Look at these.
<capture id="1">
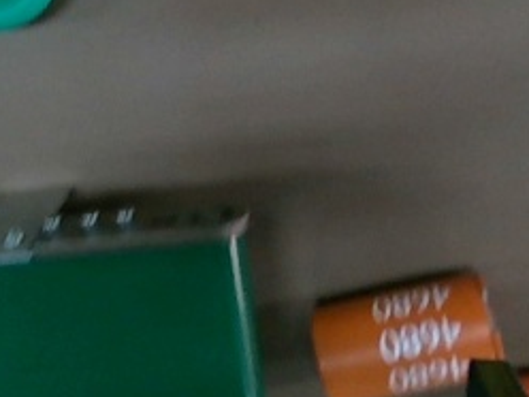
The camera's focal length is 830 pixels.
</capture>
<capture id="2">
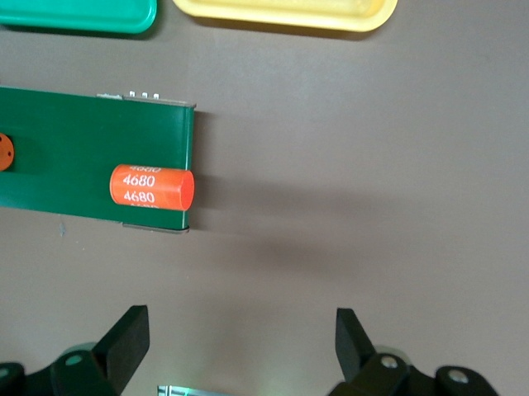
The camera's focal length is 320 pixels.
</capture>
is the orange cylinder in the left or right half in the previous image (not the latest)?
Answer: right
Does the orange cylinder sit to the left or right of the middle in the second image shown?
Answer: left
